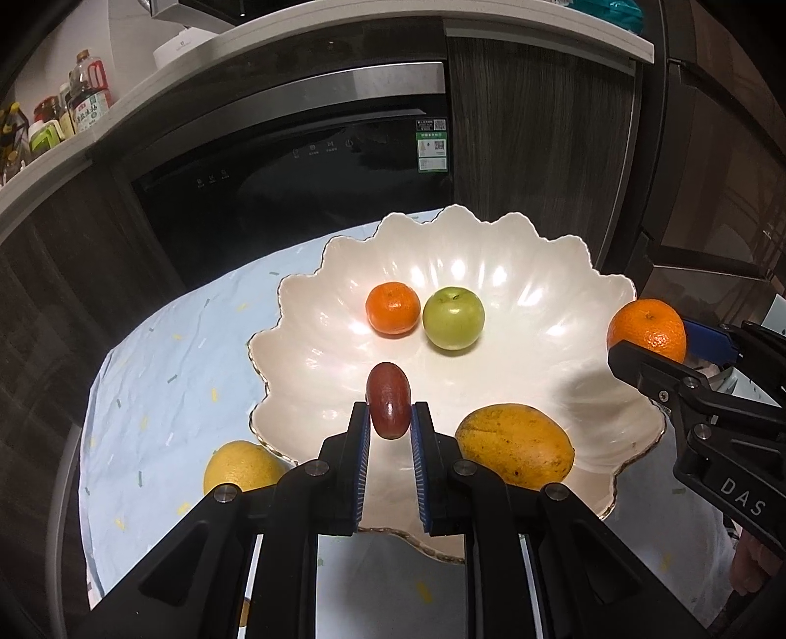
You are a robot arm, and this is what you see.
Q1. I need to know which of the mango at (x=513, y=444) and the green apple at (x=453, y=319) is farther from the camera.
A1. It's the green apple.

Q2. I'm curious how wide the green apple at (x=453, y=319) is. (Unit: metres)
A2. That'd be about 0.047 metres.

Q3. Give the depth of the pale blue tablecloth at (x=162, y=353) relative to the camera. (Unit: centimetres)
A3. About 28.2 centimetres.

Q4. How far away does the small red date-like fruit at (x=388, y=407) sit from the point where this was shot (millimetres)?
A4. Roughly 115 millimetres.

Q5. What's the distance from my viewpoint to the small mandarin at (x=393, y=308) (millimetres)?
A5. I'd estimate 239 millimetres.

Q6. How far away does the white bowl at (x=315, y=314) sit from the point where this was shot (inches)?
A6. 9.4 inches from the camera.

